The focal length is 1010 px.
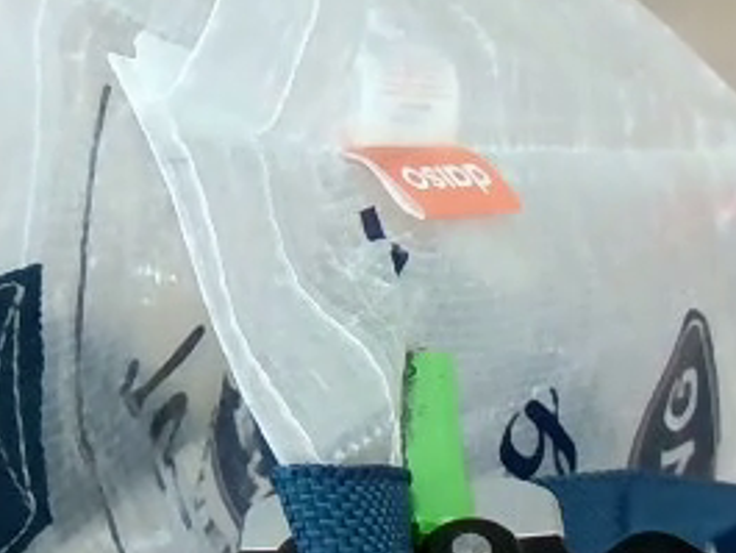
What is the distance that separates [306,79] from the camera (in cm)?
12.6

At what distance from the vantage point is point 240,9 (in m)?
0.120

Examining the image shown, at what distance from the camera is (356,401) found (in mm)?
118

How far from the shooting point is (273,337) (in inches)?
4.47

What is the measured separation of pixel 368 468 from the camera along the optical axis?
0.112 meters
